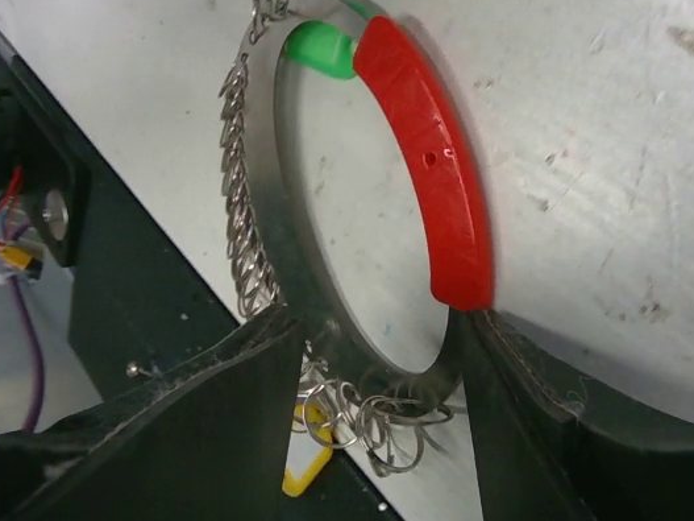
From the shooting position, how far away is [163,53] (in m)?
0.248

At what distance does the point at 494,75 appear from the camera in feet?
0.447

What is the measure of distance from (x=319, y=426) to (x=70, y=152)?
230 mm

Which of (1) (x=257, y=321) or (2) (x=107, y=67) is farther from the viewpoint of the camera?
(2) (x=107, y=67)

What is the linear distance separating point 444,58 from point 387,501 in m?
0.139

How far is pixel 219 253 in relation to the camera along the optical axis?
240mm

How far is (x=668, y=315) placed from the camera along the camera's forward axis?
11.5cm

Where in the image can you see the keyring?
(265,227)

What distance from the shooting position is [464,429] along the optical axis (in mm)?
160

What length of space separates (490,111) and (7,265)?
421 millimetres

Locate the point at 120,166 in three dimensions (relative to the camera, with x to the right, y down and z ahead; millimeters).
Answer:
(-113, -47, 297)

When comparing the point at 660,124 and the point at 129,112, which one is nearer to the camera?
the point at 660,124

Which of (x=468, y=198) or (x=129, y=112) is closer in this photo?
(x=468, y=198)

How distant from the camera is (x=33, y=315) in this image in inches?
17.19

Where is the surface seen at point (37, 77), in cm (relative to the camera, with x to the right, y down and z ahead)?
(-19.3, -11.5, 37.0)

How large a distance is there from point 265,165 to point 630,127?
12.6 centimetres

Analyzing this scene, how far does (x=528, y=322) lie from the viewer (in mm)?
140

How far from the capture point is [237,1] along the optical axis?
0.206 metres
